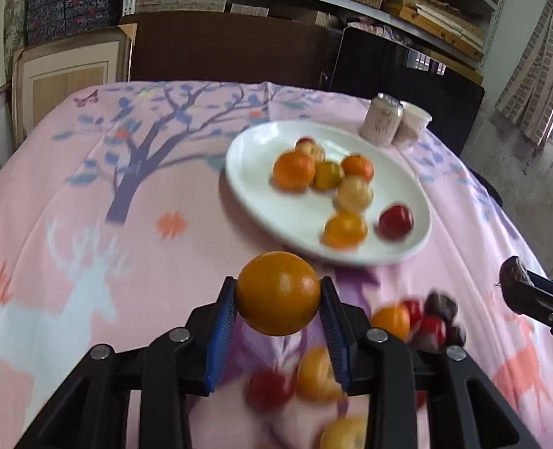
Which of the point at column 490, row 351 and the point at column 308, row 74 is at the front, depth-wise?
the point at column 490, row 351
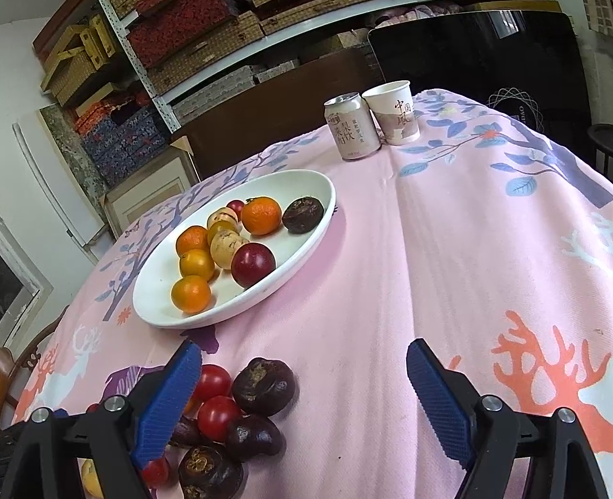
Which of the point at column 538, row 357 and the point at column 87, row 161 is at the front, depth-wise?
the point at column 538, row 357
